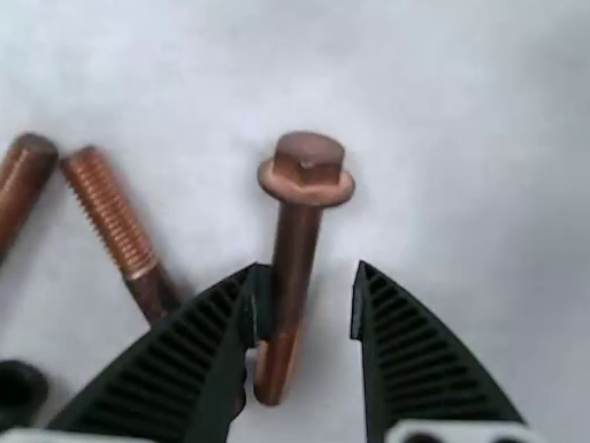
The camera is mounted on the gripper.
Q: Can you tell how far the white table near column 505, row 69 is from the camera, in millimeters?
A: It's 116 mm away.
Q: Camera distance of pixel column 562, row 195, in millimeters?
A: Close to 129 mm.
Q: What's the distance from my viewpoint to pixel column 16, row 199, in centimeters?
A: About 12.4 cm.
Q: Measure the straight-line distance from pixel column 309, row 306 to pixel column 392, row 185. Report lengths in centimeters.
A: About 4.2 cm apart.
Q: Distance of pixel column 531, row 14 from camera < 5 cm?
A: nope
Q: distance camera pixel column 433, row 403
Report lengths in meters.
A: Close to 0.089 m.
